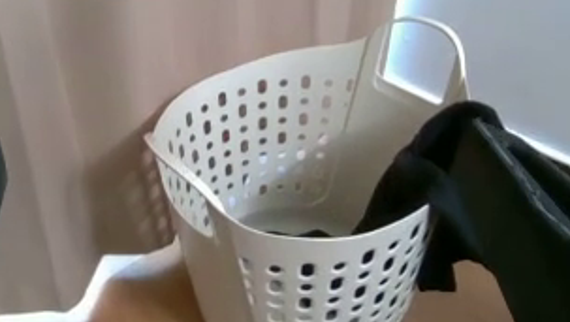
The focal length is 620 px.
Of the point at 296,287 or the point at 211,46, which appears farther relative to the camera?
the point at 211,46

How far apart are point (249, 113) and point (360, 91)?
168 millimetres

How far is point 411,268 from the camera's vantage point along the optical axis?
77.5 centimetres

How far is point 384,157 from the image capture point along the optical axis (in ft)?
3.166

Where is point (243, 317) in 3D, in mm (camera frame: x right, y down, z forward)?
(-53, 194, 768)

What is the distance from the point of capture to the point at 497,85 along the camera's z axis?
3.742 ft

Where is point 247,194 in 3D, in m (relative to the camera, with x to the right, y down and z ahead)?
(-0.065, 0.056, 1.030)

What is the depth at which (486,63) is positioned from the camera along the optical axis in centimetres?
113.3

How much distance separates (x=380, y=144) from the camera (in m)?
0.960

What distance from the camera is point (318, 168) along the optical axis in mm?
1033

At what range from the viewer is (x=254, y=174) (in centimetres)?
101.7

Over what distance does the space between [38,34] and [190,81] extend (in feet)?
0.834

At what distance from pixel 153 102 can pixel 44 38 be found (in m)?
0.185

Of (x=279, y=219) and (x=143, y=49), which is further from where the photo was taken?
(x=279, y=219)

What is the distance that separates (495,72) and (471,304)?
403 mm

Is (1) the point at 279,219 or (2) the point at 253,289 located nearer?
(2) the point at 253,289

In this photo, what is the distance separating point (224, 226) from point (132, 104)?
0.913 feet

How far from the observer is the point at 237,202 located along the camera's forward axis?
1.028m

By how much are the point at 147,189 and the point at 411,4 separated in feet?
1.991

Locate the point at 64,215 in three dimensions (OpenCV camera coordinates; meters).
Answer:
(-0.309, 0.076, 0.833)

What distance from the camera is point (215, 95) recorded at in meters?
0.897
